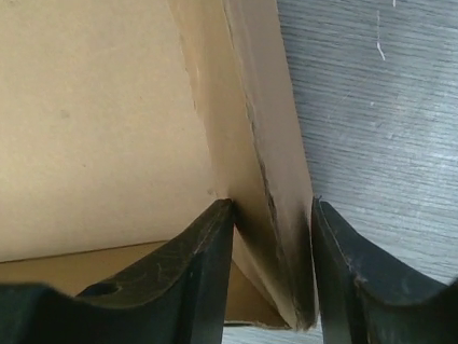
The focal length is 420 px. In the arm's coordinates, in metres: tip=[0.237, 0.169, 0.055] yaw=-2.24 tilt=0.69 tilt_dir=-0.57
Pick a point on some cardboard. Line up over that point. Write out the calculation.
Cardboard: pixel (113, 90)
Where the gripper would land: (268, 205)
Offset right in the image ≈ -0.069 m
Offset up in the image ≈ 0.039 m
Image right, in the arm's axes = (cos(yaw), sin(yaw)) = (cos(-2.24), sin(-2.24)) = (-0.620, -0.784)
Image up, in the arm's axes = (-sin(yaw), cos(yaw)) = (0.784, -0.620)
Move = offset right * image right + offset up * image up = -0.069 * (-0.620, -0.784) + 0.039 * (0.784, -0.620) = (0.073, 0.030) m
Target = tip + move = (0.237, 0.169) + (0.073, 0.030) = (0.310, 0.199) m
Distance to move = sqrt(0.073^2 + 0.030^2) = 0.079 m
Lined up to begin with (within 0.02 m)? 0.079 >= 0.02, so no
